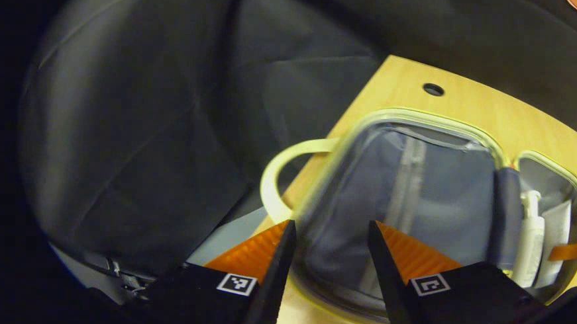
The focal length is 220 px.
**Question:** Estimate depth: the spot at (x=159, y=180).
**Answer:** 48.5cm

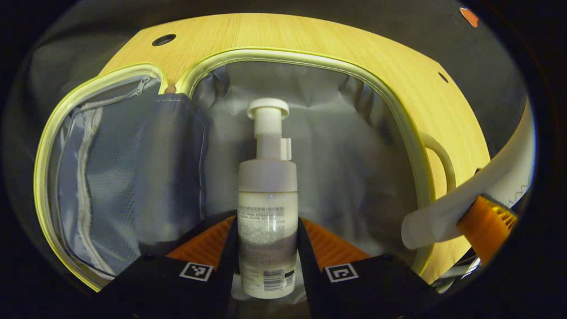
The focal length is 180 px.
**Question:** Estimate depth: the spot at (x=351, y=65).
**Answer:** 15.5cm

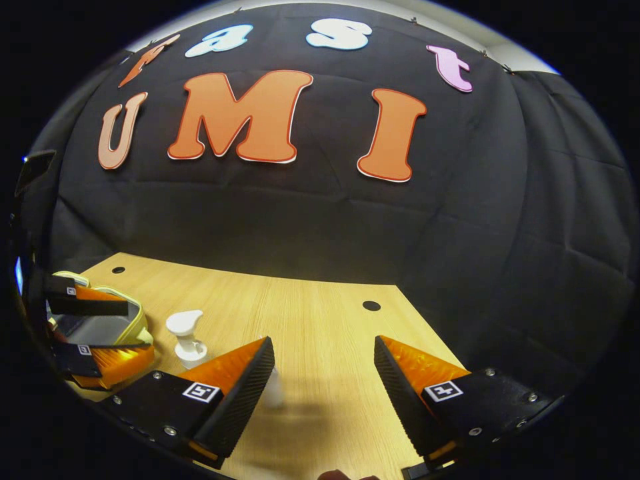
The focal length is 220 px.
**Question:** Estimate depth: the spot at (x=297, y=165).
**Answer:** 48.8cm

